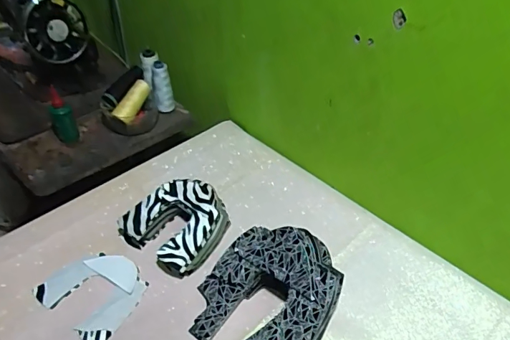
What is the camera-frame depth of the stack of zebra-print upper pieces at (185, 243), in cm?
73.4
